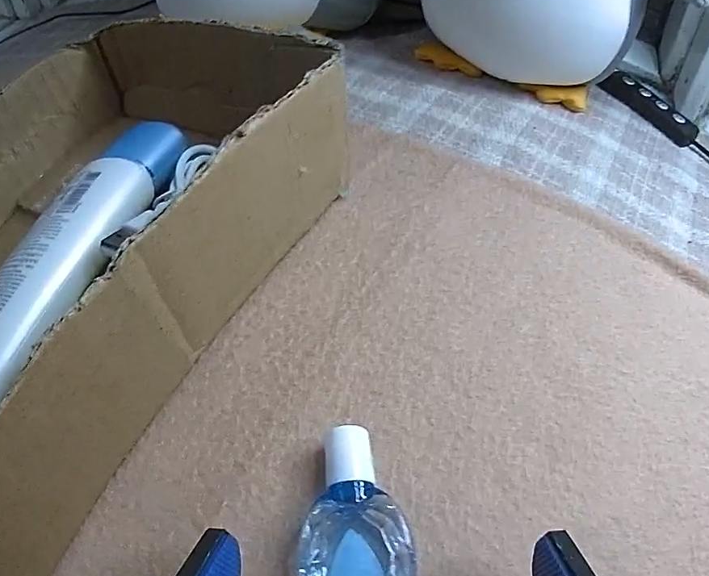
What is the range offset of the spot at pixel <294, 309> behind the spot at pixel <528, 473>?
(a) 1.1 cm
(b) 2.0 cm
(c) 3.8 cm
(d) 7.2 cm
c
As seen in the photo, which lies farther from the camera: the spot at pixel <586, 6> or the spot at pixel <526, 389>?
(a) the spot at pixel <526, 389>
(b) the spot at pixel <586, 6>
b
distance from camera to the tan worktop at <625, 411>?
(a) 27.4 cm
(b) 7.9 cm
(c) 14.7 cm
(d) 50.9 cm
c
